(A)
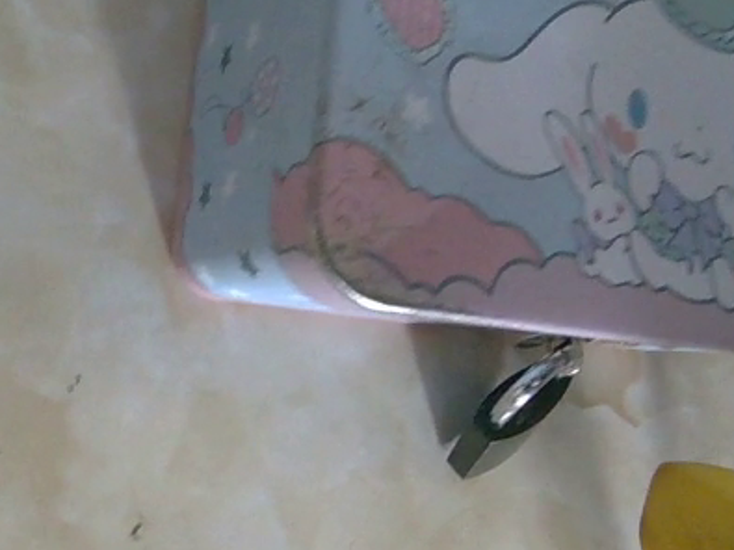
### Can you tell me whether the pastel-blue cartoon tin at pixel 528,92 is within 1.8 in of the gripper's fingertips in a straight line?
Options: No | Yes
No

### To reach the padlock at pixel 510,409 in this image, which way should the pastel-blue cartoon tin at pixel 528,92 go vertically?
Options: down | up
down

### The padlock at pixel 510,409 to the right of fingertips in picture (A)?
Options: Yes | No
Yes

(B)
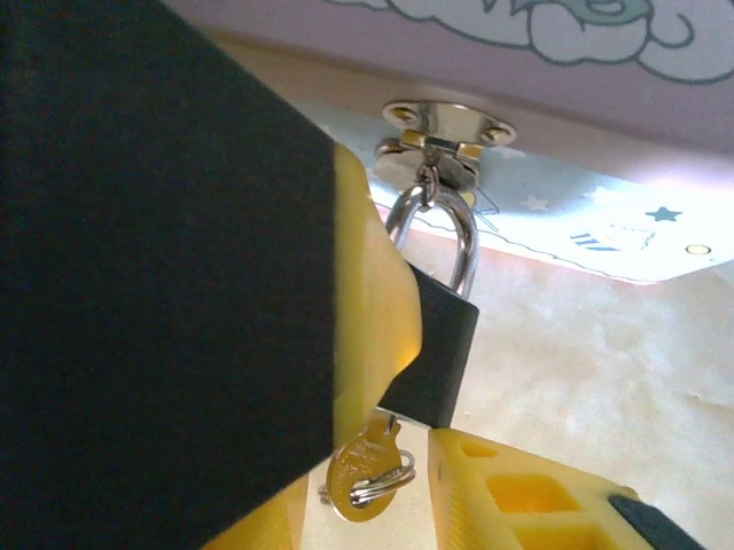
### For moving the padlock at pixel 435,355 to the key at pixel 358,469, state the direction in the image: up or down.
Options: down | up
down

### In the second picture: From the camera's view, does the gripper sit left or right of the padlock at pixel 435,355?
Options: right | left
left

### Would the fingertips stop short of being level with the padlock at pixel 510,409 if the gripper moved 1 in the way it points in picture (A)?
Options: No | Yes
Yes

